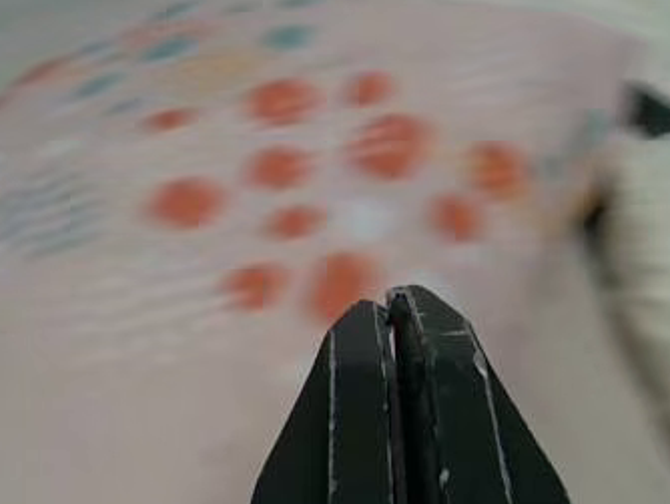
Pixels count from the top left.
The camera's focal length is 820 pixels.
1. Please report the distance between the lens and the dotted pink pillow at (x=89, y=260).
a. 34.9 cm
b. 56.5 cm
a
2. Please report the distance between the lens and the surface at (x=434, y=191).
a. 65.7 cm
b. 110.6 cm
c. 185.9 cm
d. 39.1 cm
d
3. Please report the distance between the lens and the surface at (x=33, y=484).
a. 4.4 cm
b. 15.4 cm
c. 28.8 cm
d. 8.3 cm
c
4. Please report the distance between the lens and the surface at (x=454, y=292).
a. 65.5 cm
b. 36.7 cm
b
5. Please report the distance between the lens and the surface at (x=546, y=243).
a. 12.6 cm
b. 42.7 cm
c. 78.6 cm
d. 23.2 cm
b
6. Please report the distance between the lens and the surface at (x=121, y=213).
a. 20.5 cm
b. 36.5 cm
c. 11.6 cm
b
